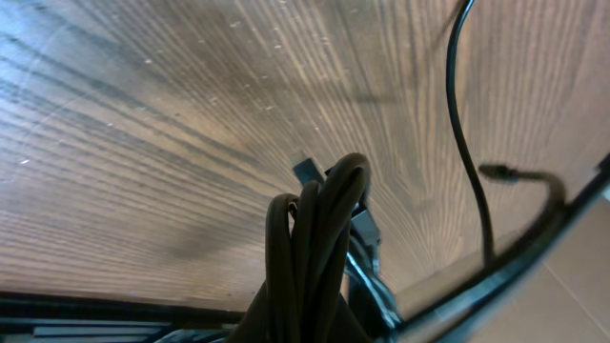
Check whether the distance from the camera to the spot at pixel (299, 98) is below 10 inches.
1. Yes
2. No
1. Yes
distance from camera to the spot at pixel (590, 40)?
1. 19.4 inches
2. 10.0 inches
2. 10.0 inches
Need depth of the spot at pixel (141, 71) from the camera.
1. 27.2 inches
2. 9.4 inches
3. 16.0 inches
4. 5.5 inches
4. 5.5 inches
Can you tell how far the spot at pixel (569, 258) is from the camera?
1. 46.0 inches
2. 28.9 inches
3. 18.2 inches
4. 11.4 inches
2. 28.9 inches
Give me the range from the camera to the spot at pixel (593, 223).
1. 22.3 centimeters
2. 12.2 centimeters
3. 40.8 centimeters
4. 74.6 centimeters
4. 74.6 centimeters
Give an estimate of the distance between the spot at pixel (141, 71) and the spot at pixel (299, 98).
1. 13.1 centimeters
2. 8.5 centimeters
2. 8.5 centimeters
